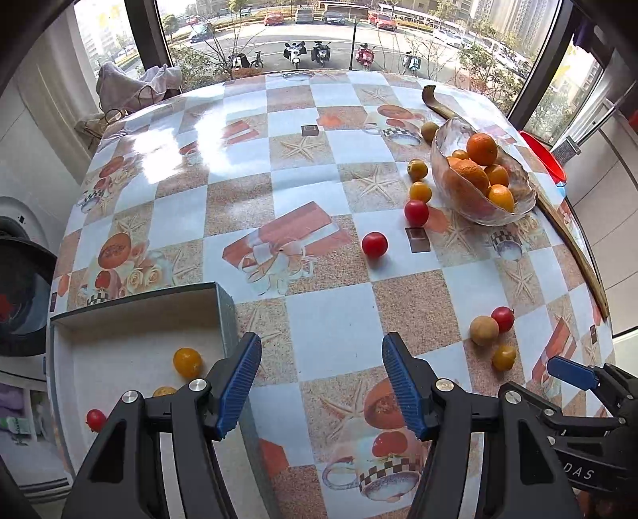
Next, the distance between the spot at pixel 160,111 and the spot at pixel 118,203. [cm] 20.1
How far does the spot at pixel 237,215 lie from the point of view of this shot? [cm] 20.8
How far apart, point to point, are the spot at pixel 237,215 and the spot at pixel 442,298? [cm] 19.0
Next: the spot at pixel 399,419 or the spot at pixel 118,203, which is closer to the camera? spot at pixel 399,419
